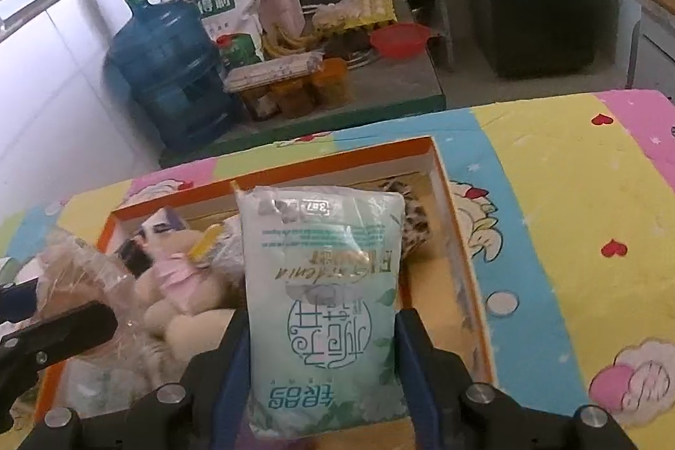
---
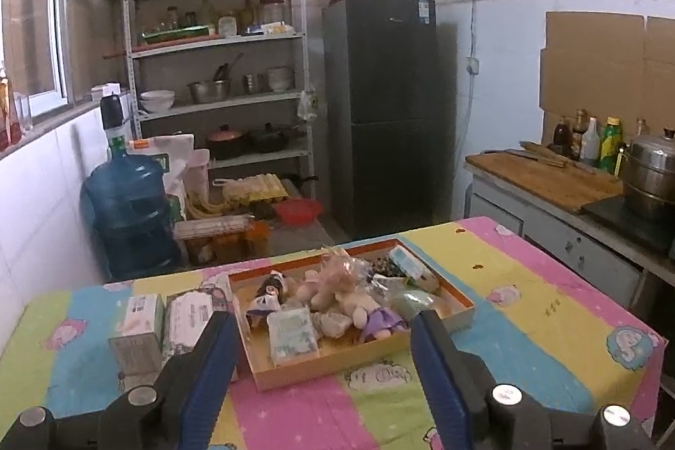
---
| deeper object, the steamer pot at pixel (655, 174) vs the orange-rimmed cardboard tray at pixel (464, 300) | steamer pot |
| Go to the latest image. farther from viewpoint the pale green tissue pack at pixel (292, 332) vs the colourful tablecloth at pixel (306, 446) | pale green tissue pack |
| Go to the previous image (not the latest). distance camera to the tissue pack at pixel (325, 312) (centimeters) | 10.9 |
